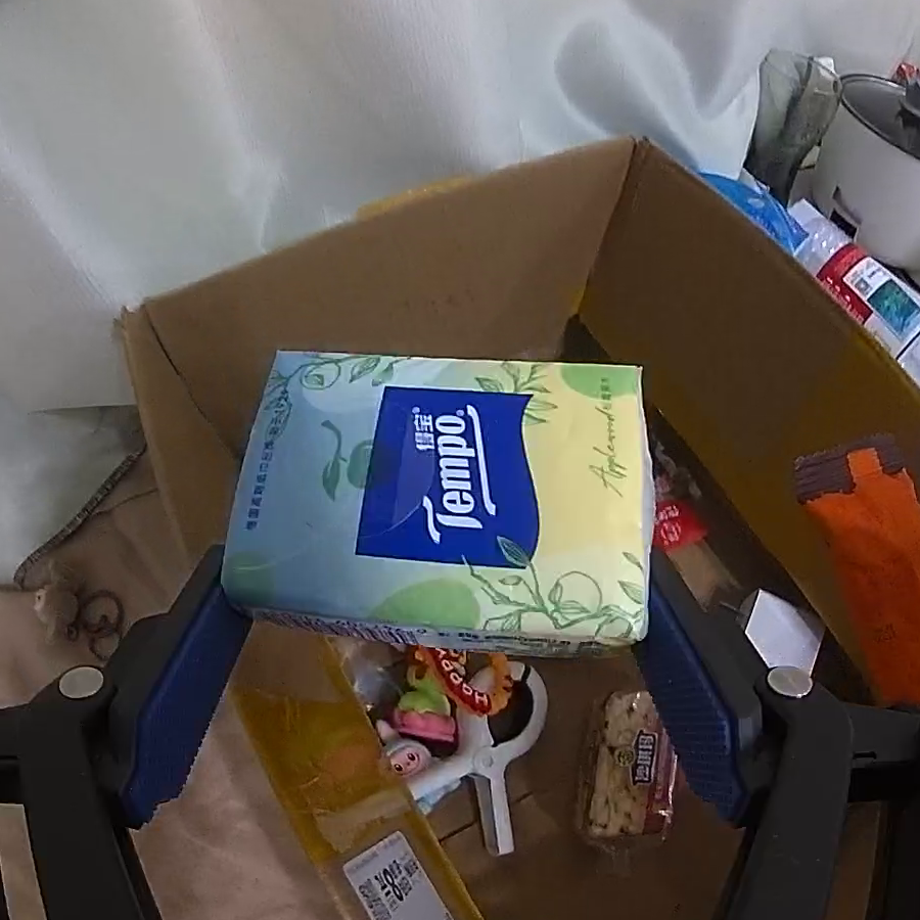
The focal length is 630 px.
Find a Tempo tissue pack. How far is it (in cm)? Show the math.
Location: (460, 504)
Edge pixels: (236, 494), (651, 512)
Span in pixels = √((651 − 236)² + (512 − 494)²) = 415 px
Physical span ≈ 7.1 cm
Distance = focal length × physical span / span in pixels = 630 × 7.1 / 415 = 10.8 cm
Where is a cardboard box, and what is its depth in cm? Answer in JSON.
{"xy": [607, 236], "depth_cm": 30.7}
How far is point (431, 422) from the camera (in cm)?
10.8
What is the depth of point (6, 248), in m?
0.201
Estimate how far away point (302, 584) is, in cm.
9.6
